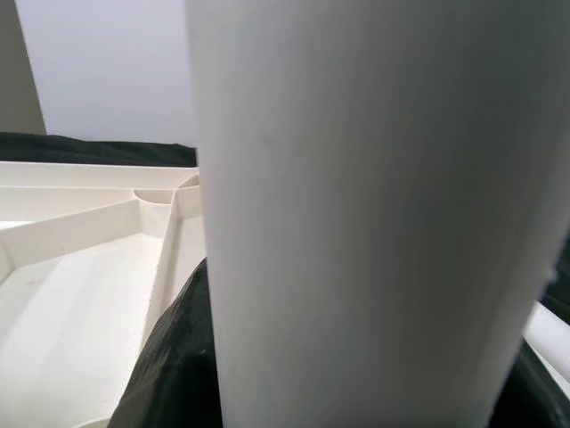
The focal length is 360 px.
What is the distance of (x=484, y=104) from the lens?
43mm

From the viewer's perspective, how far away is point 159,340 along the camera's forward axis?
6.3cm

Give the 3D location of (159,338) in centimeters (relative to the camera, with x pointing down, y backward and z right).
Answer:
(2.3, -6.3, -2.2)

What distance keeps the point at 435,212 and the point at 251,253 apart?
0.087ft

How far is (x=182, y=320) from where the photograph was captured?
0.212 ft

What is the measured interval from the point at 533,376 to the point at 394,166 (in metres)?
0.047

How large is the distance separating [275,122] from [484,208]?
0.030 meters

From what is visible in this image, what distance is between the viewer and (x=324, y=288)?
0.051 meters

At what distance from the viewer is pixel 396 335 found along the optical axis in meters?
0.052

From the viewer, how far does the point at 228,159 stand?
5.5 cm

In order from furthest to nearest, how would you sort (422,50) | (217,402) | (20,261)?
1. (20,261)
2. (217,402)
3. (422,50)

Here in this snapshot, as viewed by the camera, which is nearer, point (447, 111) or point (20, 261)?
point (447, 111)

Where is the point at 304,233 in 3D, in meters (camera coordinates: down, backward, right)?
(0.003, -0.050, 0.003)

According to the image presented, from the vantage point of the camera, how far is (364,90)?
4.3cm

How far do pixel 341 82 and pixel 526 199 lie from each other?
0.031 m

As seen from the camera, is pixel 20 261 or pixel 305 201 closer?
pixel 305 201

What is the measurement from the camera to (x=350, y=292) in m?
0.051

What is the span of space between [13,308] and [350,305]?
291 mm

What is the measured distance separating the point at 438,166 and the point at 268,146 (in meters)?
0.022

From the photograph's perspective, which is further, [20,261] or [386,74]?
[20,261]

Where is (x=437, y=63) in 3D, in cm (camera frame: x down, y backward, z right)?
(-1.7, -4.2, 1.8)

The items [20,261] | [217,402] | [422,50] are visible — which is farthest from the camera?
[20,261]

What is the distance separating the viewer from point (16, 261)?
0.955 feet
